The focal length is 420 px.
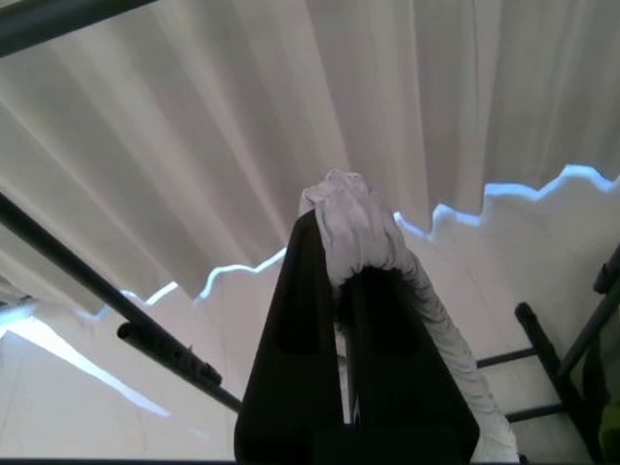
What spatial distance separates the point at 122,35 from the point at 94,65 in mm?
95

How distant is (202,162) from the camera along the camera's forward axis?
108.7 cm

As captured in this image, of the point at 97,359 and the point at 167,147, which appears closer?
the point at 167,147

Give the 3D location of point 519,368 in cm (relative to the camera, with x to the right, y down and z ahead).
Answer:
(54.2, 35.3, 109.3)

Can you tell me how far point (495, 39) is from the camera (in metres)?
0.924

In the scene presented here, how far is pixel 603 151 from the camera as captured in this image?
129.0cm

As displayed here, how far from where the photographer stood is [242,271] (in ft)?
4.865

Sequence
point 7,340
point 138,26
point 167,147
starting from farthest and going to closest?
point 7,340 > point 167,147 > point 138,26

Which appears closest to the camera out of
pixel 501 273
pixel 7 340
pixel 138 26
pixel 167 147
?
pixel 138 26

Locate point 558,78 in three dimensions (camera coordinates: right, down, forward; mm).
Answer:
(622, -386, 1066)

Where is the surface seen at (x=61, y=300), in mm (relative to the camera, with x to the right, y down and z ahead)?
(-898, 246, 1466)

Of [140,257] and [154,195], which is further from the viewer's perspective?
[140,257]

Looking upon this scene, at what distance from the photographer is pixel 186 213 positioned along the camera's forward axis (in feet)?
4.083

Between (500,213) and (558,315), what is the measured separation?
1.205ft

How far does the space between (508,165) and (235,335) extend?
39.80 inches

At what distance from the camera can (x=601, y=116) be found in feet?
3.947

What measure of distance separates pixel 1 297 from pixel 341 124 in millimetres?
1403

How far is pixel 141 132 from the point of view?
0.997 m

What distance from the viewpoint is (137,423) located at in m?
1.246

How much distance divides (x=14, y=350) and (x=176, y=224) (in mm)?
865

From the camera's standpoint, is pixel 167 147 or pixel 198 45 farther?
pixel 167 147

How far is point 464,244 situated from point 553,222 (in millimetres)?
273

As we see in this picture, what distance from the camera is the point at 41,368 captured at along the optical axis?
4.684 ft
